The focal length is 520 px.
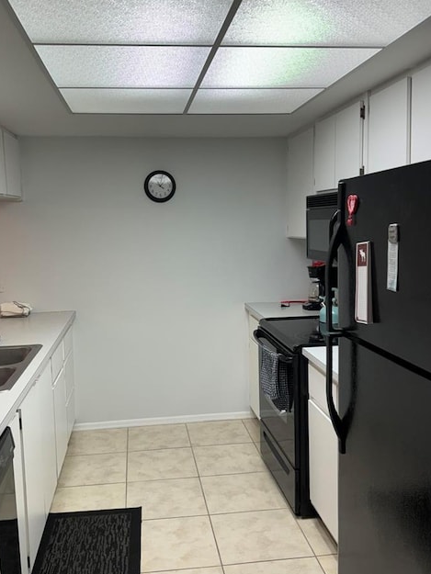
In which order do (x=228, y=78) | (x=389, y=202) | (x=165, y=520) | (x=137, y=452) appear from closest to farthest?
(x=389, y=202) → (x=228, y=78) → (x=165, y=520) → (x=137, y=452)

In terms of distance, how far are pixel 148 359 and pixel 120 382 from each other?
29cm

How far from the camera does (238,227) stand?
4197 millimetres

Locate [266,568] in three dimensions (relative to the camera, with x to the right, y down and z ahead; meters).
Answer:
(0.24, 1.32, 2.46)

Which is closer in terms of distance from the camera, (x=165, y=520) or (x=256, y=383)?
(x=165, y=520)

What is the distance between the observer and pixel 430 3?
5.35ft

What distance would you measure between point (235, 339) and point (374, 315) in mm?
2825

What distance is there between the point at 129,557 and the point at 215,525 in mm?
499

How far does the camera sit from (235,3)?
1.58 metres

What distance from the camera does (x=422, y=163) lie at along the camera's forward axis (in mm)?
1281

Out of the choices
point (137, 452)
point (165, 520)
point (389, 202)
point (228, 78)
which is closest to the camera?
point (389, 202)

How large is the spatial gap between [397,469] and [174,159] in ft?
10.1

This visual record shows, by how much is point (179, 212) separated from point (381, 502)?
2914 mm

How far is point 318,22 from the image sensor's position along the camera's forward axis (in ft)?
5.77

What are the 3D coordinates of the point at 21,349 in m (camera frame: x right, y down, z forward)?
(-1.09, 0.35, 2.86)

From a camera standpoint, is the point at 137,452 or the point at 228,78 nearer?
the point at 228,78

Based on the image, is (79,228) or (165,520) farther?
(79,228)

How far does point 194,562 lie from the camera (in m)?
2.50

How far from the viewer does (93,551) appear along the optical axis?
2.58 m

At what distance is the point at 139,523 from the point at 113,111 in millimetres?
2336

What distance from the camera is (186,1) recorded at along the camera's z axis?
5.11 feet

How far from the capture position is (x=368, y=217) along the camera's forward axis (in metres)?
1.54

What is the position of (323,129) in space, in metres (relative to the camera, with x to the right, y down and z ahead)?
(0.68, -1.00, 3.26)
